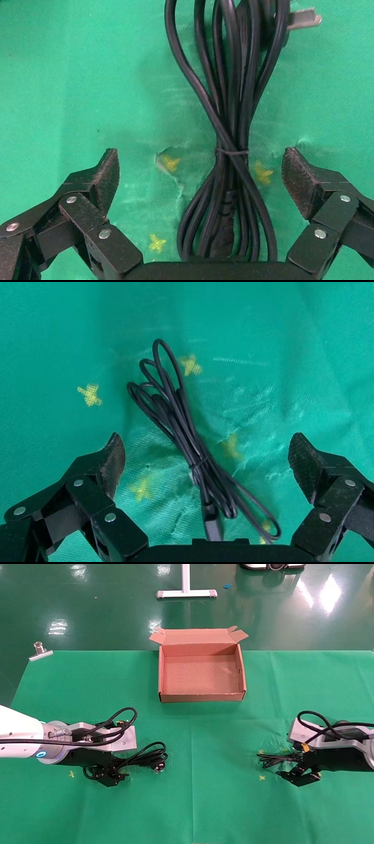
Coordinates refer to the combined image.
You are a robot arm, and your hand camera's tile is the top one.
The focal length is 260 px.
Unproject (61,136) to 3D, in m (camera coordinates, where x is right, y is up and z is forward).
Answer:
(-0.105, 0.003, 0.212)

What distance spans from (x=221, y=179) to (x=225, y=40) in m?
0.091

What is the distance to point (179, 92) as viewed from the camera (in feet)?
0.603

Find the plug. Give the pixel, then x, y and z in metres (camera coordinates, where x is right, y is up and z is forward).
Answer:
(299, 21), at (0.066, 0.070, 0.149)

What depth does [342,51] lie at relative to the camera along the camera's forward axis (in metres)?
0.162

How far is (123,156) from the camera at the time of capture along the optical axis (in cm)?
20.0

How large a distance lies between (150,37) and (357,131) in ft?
0.510

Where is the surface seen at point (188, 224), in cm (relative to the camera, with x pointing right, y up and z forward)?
(0.1, -6.3, 18.7)

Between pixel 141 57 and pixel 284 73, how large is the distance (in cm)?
10.1

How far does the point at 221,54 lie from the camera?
0.162 m

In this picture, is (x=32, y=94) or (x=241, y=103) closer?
(x=241, y=103)

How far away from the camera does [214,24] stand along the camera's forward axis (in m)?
0.157

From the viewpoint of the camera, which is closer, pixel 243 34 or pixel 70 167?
pixel 243 34

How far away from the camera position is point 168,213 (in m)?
0.202

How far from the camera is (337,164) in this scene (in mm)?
173

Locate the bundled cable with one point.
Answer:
(228, 169)

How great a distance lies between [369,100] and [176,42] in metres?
0.129

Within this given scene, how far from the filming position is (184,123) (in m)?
0.187
